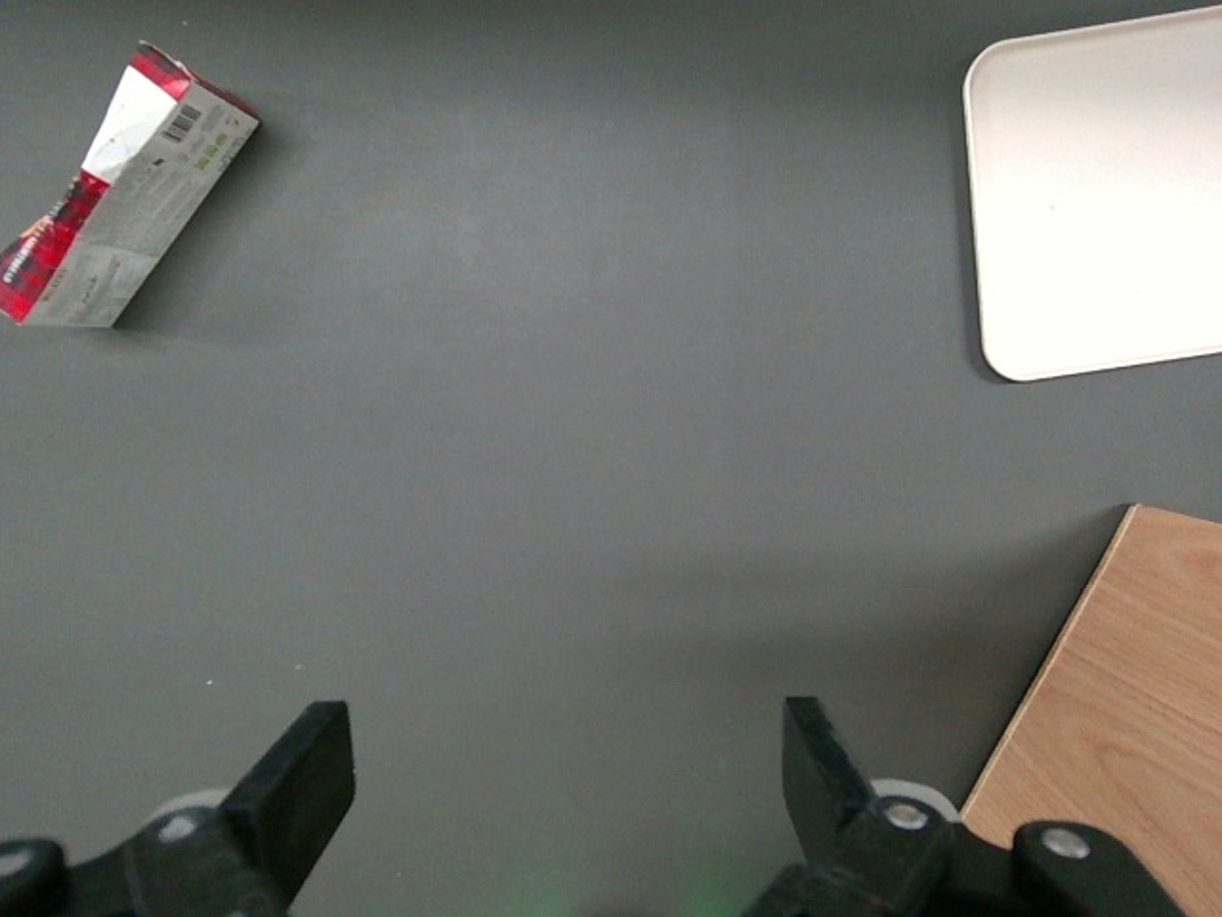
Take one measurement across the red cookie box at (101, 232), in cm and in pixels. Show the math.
Physical size: about 21.3 cm
Endpoints: (40, 325), (202, 79)
Apparent size = sqrt((202 - 40)^2 + (325 - 79)^2) = 295 px
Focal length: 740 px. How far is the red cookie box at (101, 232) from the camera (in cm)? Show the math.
Depth = focal length * physical size / apparent size = 740 * 21.3 / 295 = 53.4 cm
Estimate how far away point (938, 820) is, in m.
0.10
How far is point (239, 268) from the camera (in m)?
0.60
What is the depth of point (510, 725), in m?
0.66
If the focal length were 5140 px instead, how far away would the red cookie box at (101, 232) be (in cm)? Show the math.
Depth = focal length * physical size / apparent size = 5140 * 21.3 / 295 = 371.1 cm
